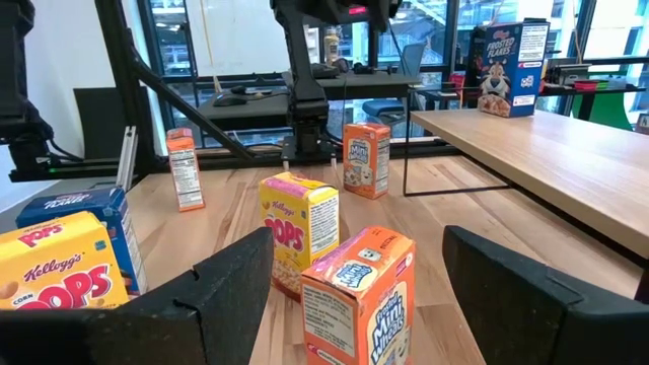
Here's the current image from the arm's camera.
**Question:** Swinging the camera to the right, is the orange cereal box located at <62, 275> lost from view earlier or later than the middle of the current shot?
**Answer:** earlier

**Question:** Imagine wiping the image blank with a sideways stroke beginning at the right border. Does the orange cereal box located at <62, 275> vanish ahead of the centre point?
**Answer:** no

